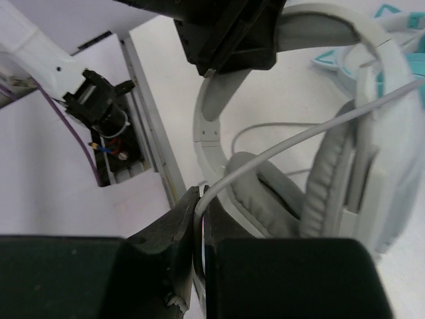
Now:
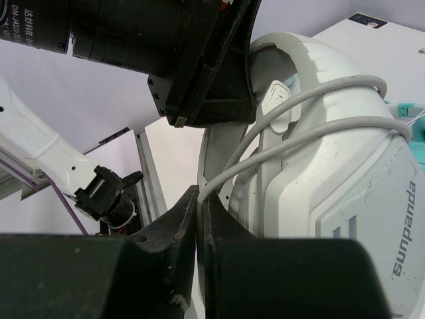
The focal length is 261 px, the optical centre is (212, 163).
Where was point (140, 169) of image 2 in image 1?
[129, 77]
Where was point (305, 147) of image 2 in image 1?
moved
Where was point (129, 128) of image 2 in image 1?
[111, 32]
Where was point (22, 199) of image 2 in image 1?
[1, 108]
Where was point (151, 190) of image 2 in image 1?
[142, 101]
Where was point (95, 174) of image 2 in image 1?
[84, 78]
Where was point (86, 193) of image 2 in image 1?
[76, 99]
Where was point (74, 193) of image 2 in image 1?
[63, 98]
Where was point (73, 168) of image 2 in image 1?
[58, 69]
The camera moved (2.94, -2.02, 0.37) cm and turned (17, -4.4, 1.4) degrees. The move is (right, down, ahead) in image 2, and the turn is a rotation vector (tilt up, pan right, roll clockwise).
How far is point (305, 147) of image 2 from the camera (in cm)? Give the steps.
Same point in image 1: it moved, so can't triangulate
Depth: about 11.3 cm
